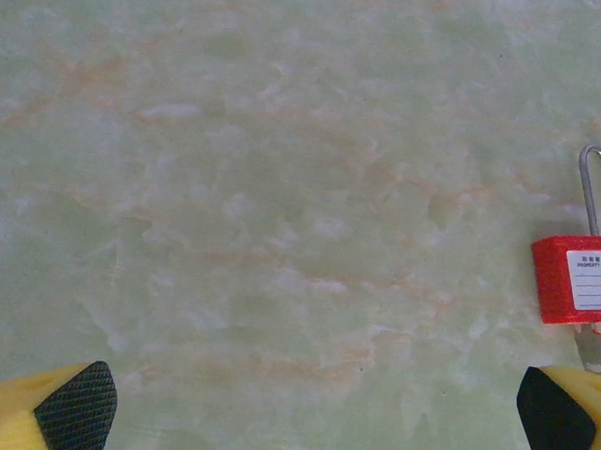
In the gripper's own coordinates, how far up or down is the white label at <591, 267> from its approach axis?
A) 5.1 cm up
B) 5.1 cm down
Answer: B
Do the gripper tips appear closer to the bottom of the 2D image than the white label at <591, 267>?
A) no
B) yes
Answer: B
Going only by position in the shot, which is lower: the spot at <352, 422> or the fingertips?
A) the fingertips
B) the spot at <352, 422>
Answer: B
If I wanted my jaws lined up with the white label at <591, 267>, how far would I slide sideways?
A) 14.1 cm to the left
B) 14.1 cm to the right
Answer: B
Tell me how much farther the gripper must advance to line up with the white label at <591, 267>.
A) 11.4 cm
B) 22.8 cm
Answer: A
